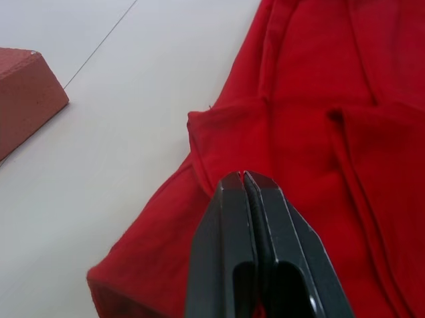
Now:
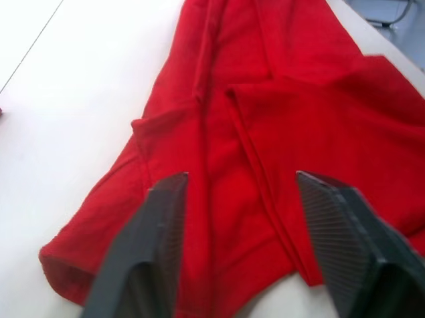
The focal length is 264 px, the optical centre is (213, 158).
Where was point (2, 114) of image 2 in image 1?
[68, 104]
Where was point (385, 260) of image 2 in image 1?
on the gripper
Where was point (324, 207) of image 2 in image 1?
on the gripper
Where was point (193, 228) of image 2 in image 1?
hidden
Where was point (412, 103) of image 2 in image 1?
out of view
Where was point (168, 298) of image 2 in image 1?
on the gripper
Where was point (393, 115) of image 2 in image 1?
out of view
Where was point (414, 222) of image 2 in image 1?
out of view
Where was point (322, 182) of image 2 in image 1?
on the gripper
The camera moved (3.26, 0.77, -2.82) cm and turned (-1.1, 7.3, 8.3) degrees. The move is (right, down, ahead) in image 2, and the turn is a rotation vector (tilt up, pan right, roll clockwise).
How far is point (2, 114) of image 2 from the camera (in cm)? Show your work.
In image 1: (68, 104)
Lens distortion: too large to triangulate
Depth by eye ≈ 23.0 cm
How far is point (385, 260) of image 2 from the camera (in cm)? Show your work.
In image 1: it moves with the camera, so can't triangulate
Depth by eye ≈ 5.4 cm
